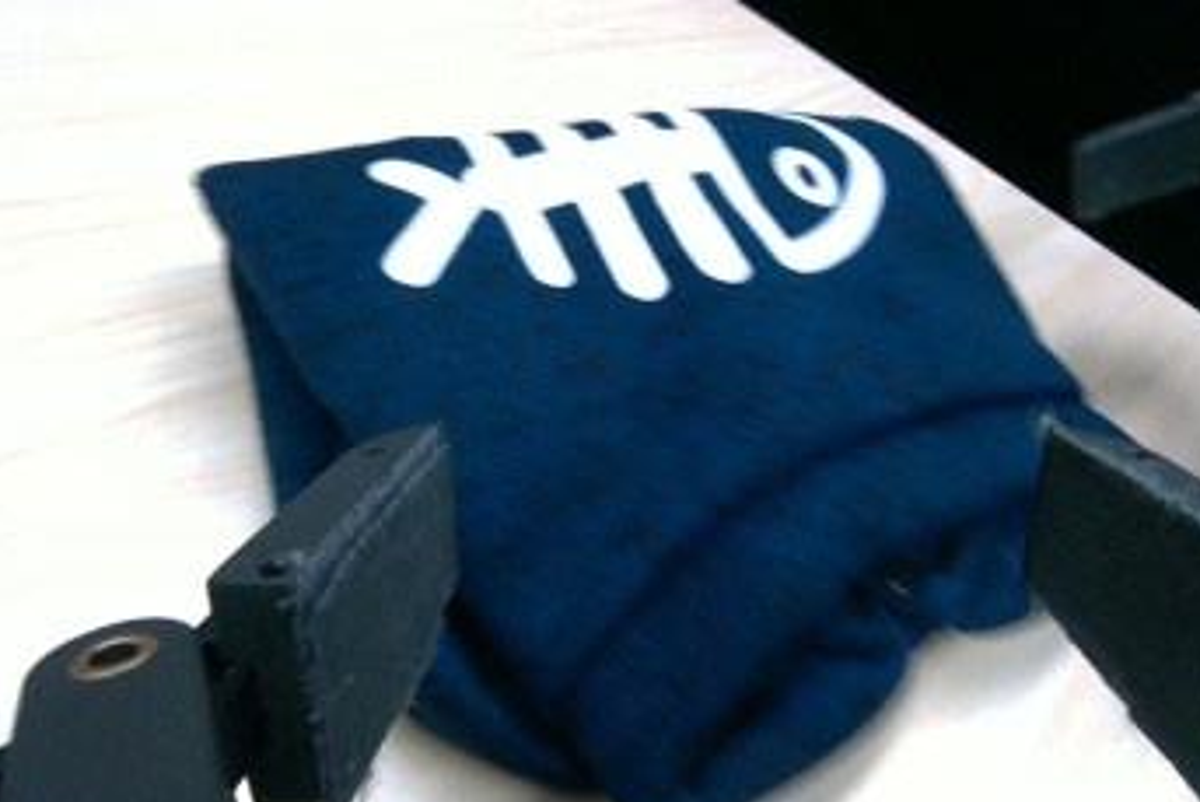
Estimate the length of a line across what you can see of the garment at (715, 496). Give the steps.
Actual size ≈ 15.4 cm
Endpoints: (494, 135), (856, 726)
Size in the image = √((856 - 494)² + (726 - 135)²) = 693 px
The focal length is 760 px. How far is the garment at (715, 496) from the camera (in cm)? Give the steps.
Depth = focal length · actual size / size in the image = 760 · 15.4 / 693 = 16.9 cm
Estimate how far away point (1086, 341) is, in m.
0.315
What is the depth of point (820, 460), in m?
0.161
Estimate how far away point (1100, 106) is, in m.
0.433
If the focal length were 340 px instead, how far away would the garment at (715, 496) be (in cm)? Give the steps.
Depth = focal length · actual size / size in the image = 340 · 15.4 / 693 = 7.6 cm
